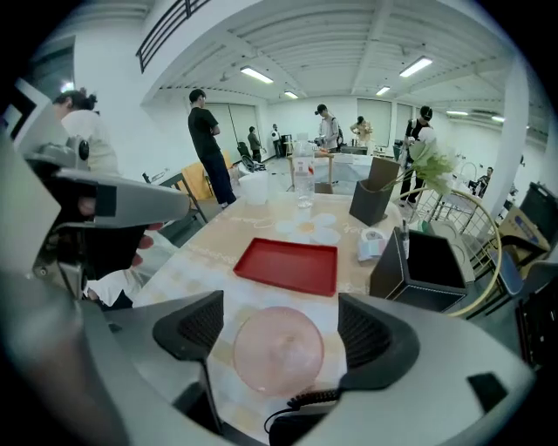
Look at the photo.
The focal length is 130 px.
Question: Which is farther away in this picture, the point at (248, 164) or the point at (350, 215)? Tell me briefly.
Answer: I think the point at (248, 164).

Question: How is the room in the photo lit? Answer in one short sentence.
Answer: The room is brightly lit by ceiling lights.

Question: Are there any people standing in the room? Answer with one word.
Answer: Yes

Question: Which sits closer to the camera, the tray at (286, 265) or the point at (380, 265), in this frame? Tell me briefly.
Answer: That's the point at (380, 265).

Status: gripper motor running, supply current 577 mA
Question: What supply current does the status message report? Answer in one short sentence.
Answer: The reported supply current is 577 mA.

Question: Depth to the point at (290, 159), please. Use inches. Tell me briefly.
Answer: Roughly 41.5 inches from the viewpoint.

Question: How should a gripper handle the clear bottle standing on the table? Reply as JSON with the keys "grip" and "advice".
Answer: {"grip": "gentle, around the sides", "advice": "Keep it upright and avoid squeezing hard, then lift it straight up."}

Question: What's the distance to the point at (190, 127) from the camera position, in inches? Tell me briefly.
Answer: Maybe 42.2 inches.

